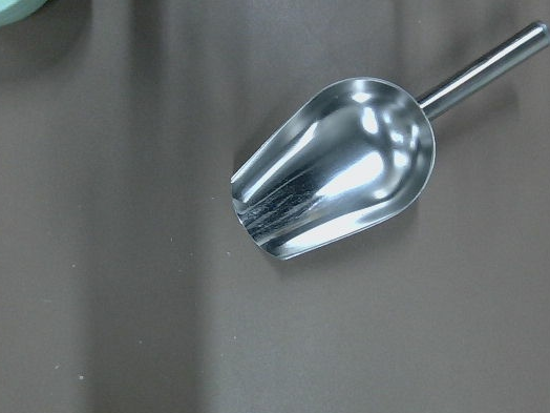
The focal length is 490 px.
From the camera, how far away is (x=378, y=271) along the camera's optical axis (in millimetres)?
360

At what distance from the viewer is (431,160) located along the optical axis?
32.0cm

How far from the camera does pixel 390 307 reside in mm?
359

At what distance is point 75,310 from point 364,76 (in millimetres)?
277

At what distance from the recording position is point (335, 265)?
361 millimetres

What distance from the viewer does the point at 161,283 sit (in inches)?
14.26

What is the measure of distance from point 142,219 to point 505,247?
27.2cm

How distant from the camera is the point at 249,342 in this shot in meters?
0.36

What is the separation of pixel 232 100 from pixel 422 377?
251 mm

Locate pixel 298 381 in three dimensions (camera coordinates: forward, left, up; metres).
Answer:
(0.360, -0.018, -0.131)

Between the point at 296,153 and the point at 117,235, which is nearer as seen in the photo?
the point at 296,153

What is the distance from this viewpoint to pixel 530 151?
360 millimetres

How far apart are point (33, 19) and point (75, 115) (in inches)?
3.05

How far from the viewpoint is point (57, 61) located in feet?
1.20

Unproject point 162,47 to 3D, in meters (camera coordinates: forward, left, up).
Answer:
(0.366, 0.084, 0.118)

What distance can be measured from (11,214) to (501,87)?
0.38 meters

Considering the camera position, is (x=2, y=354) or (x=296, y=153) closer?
(x=296, y=153)

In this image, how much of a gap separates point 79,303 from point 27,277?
4.2 cm

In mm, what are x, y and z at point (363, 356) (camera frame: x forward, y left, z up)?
(359, -66, -112)

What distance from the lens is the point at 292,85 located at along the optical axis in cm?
36.4

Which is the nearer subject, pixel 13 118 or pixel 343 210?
pixel 343 210
